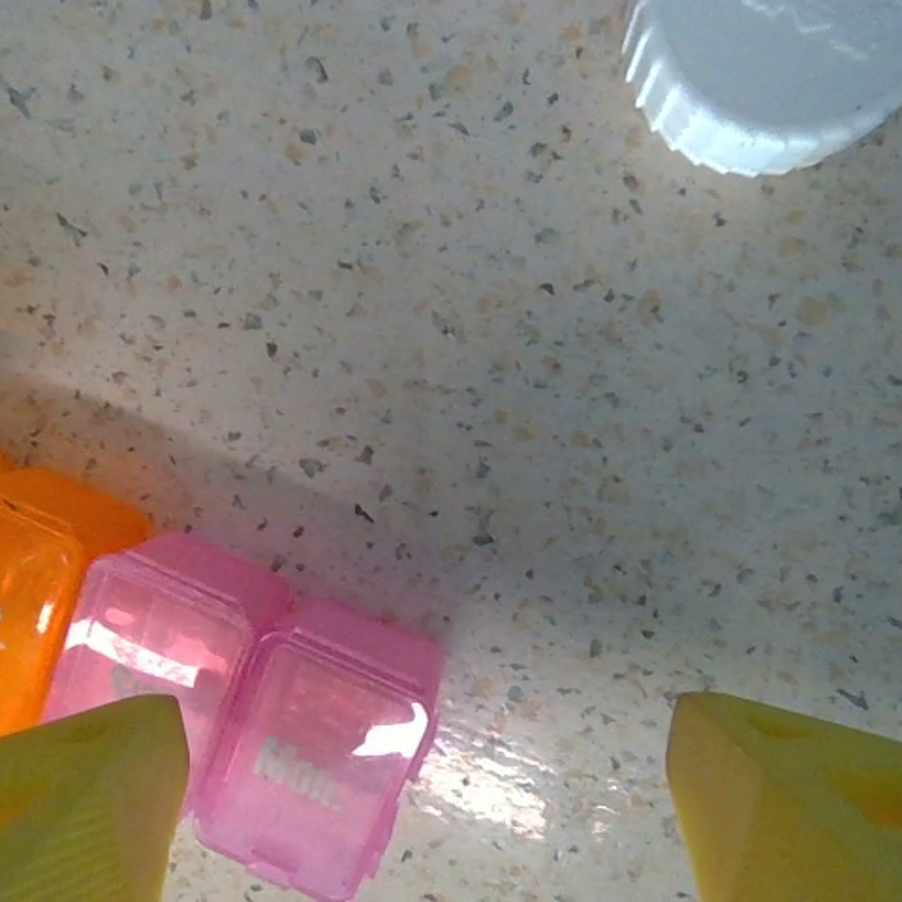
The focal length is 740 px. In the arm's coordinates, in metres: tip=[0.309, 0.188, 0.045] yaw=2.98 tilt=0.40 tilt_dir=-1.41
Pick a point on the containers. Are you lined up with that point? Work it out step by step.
Containers: at (130, 658)
Spot straight below the gripper: (442, 671)
Offset right in the image: about -0.046 m
Offset up in the image: about 0.004 m
Image right, in the arm's axes = (cos(yaw), sin(yaw)) = (cos(2.98), sin(2.98)) = (-0.987, 0.161)
Image up, in the arm's axes = (-sin(yaw), cos(yaw)) = (-0.161, -0.987)
Move = offset right * image right + offset up * image up = -0.046 * (-0.987, 0.161) + 0.004 * (-0.161, -0.987) = (0.045, -0.011) m
Goal = tip + move = (0.309, 0.188) + (0.045, -0.011) = (0.354, 0.177) m
Distance to move = sqrt(0.045^2 + (-0.011)^2) = 0.046 m
Lined up (within 0.02 m)? 0.046 >= 0.02, so no
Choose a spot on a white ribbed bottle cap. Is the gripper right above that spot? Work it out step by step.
White ribbed bottle cap: at (788, 66)
Spot straight below the gripper: (442, 671)
Offset right in the image: about 0.047 m
Offset up in the image: about 0.085 m
Image right, in the arm's axes = (cos(yaw), sin(yaw)) = (cos(2.98), sin(2.98)) = (-0.987, 0.161)
Image up, in the arm's axes = (-sin(yaw), cos(yaw)) = (-0.161, -0.987)
Move = offset right * image right + offset up * image up = 0.047 * (-0.987, 0.161) + 0.085 * (-0.161, -0.987) = (-0.060, -0.076) m
Goal = tip + move = (0.309, 0.188) + (-0.060, -0.076) = (0.249, 0.112) m
Distance to move = sqrt((-0.060)^2 + (-0.076)^2) = 0.097 m
Lined up (within 0.02 m)? 0.097 >= 0.02, so no
